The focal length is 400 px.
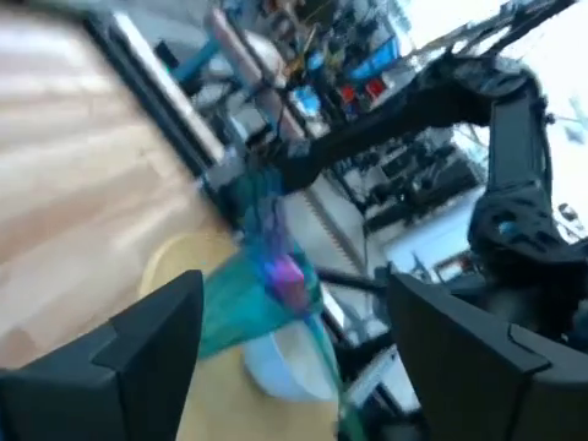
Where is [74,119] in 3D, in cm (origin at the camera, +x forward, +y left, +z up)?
(47.1, 27.2, 12.5)

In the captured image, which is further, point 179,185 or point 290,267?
point 179,185

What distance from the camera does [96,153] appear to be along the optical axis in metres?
0.473

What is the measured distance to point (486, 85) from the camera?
1.420ft

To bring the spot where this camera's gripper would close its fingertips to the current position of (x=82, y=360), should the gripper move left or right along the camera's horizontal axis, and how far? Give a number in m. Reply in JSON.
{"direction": "left", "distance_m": 0.034}

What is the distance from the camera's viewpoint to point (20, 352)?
0.278 metres

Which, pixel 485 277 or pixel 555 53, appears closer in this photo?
pixel 485 277

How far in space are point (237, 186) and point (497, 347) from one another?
2.001 ft

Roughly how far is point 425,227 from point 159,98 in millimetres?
3330

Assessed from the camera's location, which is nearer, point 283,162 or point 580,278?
point 580,278

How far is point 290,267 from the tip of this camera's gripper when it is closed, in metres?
0.236

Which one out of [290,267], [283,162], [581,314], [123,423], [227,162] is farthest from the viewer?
[227,162]

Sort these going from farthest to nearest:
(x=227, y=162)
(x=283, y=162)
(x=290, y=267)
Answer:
1. (x=227, y=162)
2. (x=283, y=162)
3. (x=290, y=267)

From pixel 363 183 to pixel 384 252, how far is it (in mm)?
1964

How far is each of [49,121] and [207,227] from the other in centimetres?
25.5

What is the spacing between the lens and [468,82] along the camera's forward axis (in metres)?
0.446

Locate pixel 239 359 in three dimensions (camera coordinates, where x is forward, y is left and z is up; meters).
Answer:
(0.491, 0.069, -0.174)

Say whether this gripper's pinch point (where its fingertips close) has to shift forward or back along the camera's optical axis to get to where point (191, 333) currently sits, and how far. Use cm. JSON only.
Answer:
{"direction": "back", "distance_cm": 2.0}

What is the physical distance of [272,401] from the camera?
0.503 m

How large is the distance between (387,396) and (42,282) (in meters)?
0.670

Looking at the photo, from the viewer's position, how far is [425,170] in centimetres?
164.9

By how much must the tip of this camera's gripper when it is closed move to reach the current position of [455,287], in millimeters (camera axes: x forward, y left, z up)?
(213, -125, -33)

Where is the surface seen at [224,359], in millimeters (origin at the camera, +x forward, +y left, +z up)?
(467, 83, -166)

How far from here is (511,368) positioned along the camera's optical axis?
0.209 feet

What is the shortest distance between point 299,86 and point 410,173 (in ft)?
1.988

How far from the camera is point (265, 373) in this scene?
0.454m

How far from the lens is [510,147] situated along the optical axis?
0.368 meters
